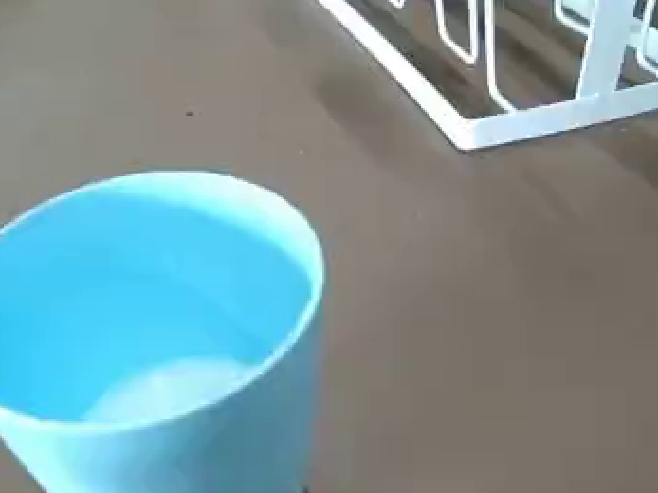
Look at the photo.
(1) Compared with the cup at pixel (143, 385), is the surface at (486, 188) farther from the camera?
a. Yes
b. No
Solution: a
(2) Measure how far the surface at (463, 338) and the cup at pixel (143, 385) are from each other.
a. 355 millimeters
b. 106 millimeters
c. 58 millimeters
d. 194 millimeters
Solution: b
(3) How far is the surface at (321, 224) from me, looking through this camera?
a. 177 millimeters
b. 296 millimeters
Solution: b
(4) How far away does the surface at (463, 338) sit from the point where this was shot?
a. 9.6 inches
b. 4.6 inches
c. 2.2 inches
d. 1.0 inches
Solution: a
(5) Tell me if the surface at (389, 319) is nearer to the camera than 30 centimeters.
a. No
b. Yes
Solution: b
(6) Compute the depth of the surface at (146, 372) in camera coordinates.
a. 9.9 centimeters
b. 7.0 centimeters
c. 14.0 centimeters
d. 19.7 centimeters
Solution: d
